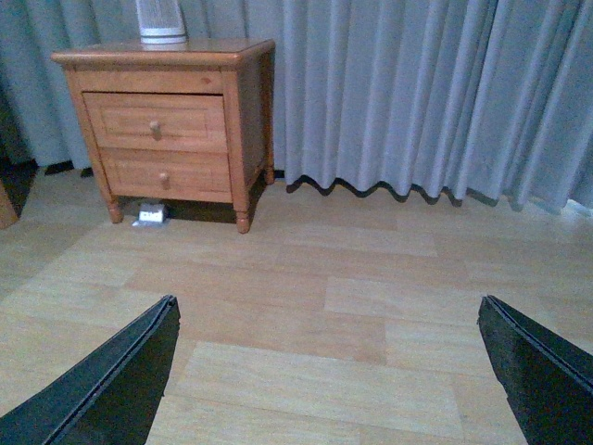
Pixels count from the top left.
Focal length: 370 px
- farther object (pixel (268, 332) | pixel (546, 122)): pixel (546, 122)
- camera-nearest of pixel (133, 340) and pixel (162, 232): pixel (133, 340)
- range to pixel (528, 116): 1083 mm
- pixel (568, 226) distance to camera: 1126 mm
- spatial distance pixel (528, 116) to pixel (268, 332): 975 mm
- depth to pixel (553, 58): 992 mm
- measured distance pixel (133, 340) to pixel (568, 226): 1363 mm
